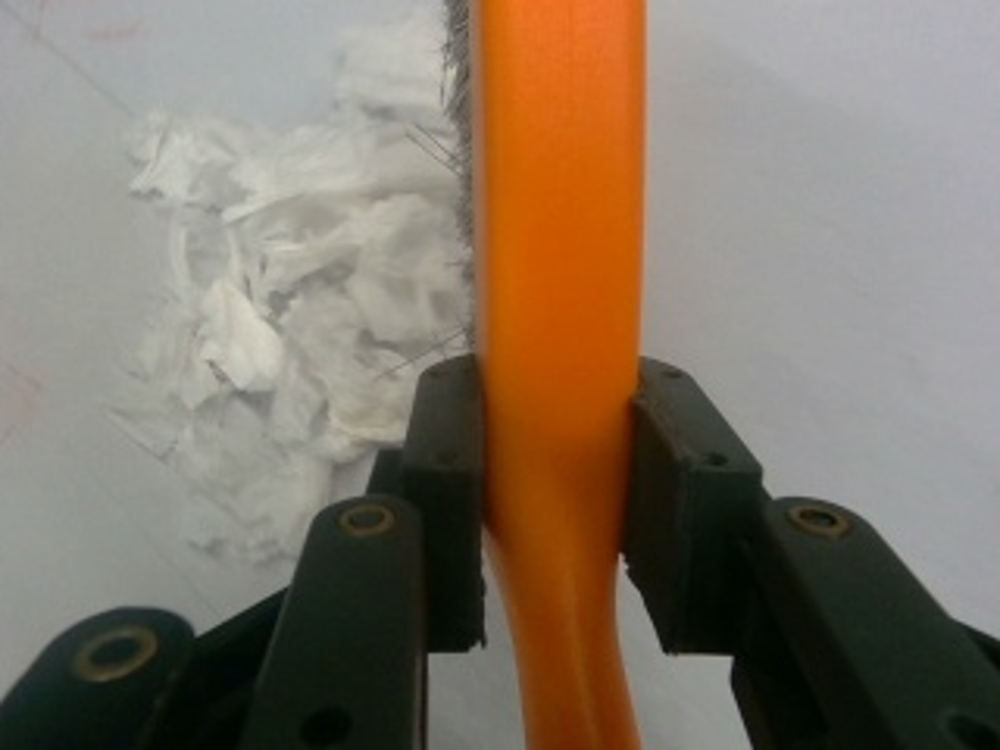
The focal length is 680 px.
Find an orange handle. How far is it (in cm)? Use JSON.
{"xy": [557, 48], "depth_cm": 8.5}
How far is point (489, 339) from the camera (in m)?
0.094
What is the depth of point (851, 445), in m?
0.185
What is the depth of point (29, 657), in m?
0.192
